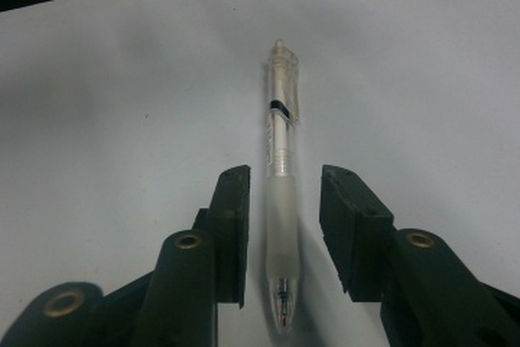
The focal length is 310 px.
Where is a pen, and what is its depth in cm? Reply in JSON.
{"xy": [280, 180], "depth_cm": 12.5}
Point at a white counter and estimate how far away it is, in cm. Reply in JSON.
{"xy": [457, 87], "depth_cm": 16.0}
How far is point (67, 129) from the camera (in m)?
0.157
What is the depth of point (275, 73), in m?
0.163
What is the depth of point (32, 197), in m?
0.135
